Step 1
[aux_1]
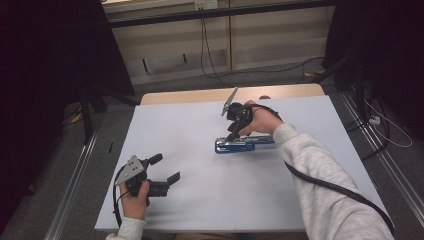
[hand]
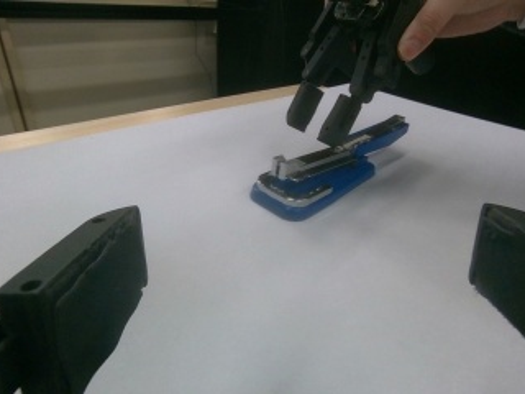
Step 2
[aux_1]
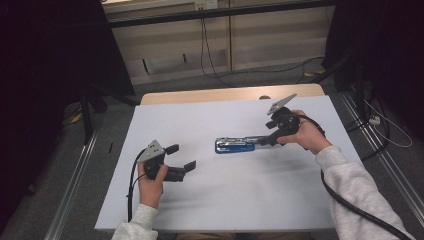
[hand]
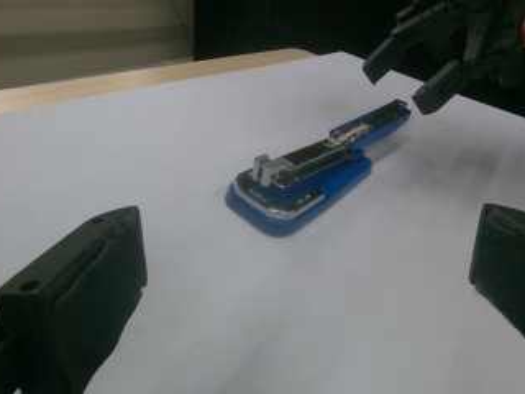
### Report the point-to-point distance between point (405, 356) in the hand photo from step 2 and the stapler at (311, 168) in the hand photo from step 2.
About 5.3 in apart.

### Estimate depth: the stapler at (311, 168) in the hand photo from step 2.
It's about 10.0 in away.

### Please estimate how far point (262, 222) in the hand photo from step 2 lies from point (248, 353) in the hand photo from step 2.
Estimated: 3.4 in.

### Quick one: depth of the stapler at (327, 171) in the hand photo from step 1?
About 12.3 in from the camera.

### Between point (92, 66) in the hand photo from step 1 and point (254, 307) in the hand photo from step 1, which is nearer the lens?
Pretty sure it's point (254, 307) in the hand photo from step 1.

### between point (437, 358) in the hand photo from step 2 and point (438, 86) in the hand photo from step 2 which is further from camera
Point (438, 86) in the hand photo from step 2 is more distant.

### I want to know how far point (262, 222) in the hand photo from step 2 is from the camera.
Looks like 9.1 in.

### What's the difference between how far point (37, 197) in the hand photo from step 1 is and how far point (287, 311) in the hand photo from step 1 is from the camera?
by 3.0 in

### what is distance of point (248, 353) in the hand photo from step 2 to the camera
6.5 in, roughly.

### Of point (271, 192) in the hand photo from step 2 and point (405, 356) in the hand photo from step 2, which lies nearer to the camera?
Point (405, 356) in the hand photo from step 2 is nearer.

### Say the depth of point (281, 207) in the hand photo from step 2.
The camera is 9.0 in from point (281, 207) in the hand photo from step 2.

